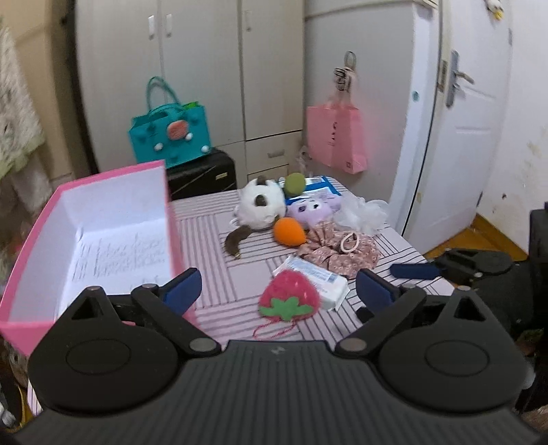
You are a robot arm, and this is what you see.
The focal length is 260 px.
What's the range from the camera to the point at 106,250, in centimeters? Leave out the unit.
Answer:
34.3
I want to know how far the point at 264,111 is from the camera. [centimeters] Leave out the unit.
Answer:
116.9
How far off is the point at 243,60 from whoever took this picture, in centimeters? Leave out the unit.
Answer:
98.3
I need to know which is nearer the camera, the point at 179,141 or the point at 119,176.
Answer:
point at 119,176
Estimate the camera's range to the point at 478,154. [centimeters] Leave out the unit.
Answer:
100.2
